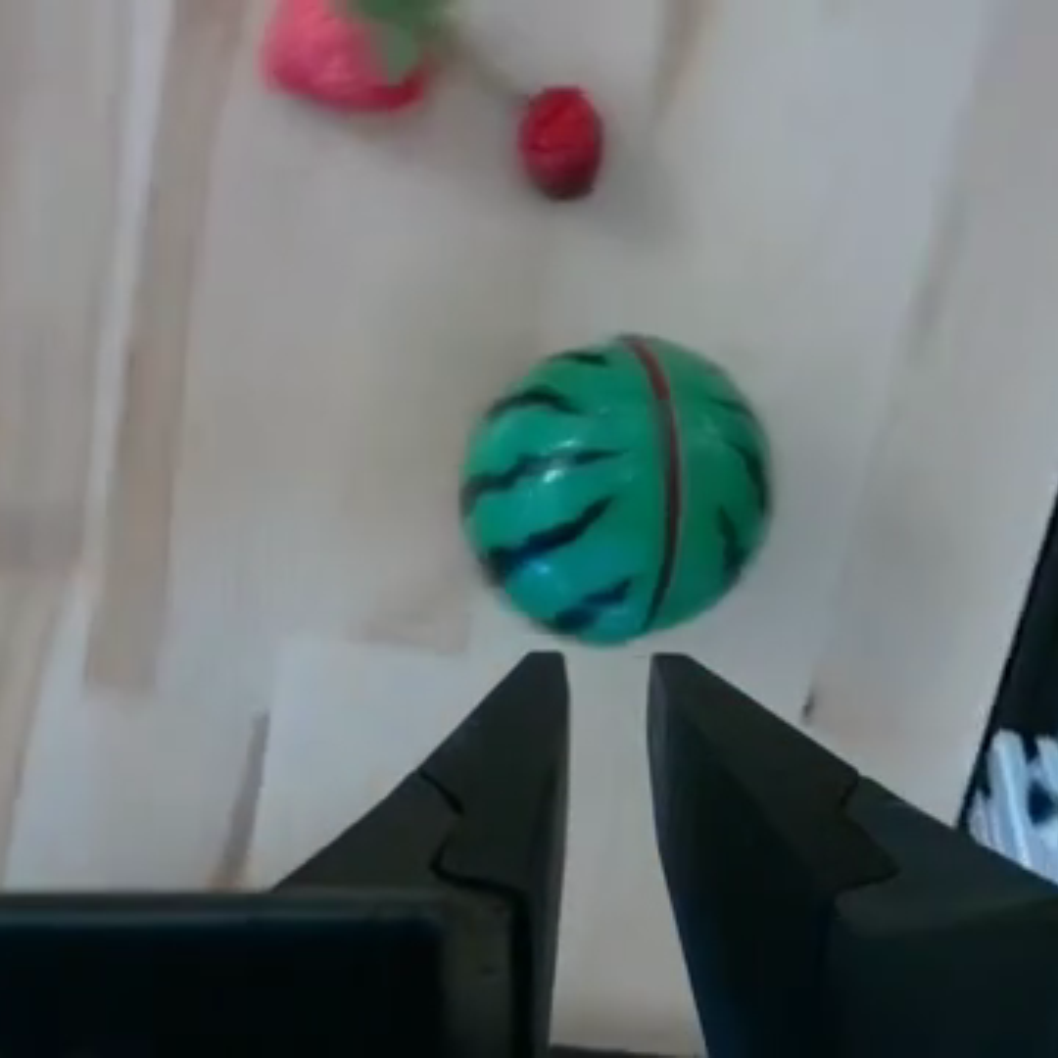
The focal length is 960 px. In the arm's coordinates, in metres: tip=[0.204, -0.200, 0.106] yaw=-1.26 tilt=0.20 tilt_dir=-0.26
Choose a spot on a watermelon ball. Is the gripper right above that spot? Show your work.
Watermelon ball: at (615, 489)
Spot straight below the gripper: (557, 584)
Error right in the picture ≈ 0.011 m
Error up in the picture ≈ 0.018 m
Picture right, in the arm's axes = (cos(yaw), sin(yaw)) = (cos(-1.26), sin(-1.26)) = (0.306, -0.952)
Picture up, in the arm's axes = (-sin(yaw), cos(yaw)) = (0.952, 0.306)
Move = error right * picture right + error up * picture up = 0.011 * (0.306, -0.952) + 0.018 * (0.952, 0.306) = (0.021, -0.005) m
Target = tip + move = (0.204, -0.200) + (0.021, -0.005) = (0.225, -0.205) m
Length of the move = sqrt(0.021^2 + (-0.005)^2) = 0.022 m
Lined up (within 0.02 m)? 0.022 >= 0.02, so no
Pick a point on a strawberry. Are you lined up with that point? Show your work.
Strawberry: at (348, 48)
Spot straight below the gripper: (557, 584)
Error right in the picture ≈ -0.034 m
Error up in the picture ≈ 0.096 m
Picture right, in the arm's axes = (cos(yaw), sin(yaw)) = (cos(-1.26), sin(-1.26)) = (0.306, -0.952)
Picture up, in the arm's axes = (-sin(yaw), cos(yaw)) = (0.952, 0.306)
Move = error right * picture right + error up * picture up = -0.034 * (0.306, -0.952) + 0.096 * (0.952, 0.306) = (0.081, 0.062) m
Target = tip + move = (0.204, -0.200) + (0.081, 0.062) = (0.285, -0.138) m
Length of the move = sqrt(0.081^2 + 0.062^2) = 0.102 m
Lined up (within 0.02 m)? 0.102 >= 0.02, so no
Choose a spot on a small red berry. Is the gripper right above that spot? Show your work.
Small red berry: at (559, 133)
Spot straight below the gripper: (557, 584)
Error right in the picture ≈ 0.006 m
Error up in the picture ≈ 0.084 m
Picture right, in the arm's axes = (cos(yaw), sin(yaw)) = (cos(-1.26), sin(-1.26)) = (0.306, -0.952)
Picture up, in the arm's axes = (-sin(yaw), cos(yaw)) = (0.952, 0.306)
Move = error right * picture right + error up * picture up = 0.006 * (0.306, -0.952) + 0.084 * (0.952, 0.306) = (0.082, 0.020) m
Target = tip + move = (0.204, -0.200) + (0.082, 0.020) = (0.286, -0.180) m
Length of the move = sqrt(0.082^2 + 0.020^2) = 0.084 m
Lined up (within 0.02 m)? 0.084 >= 0.02, so no
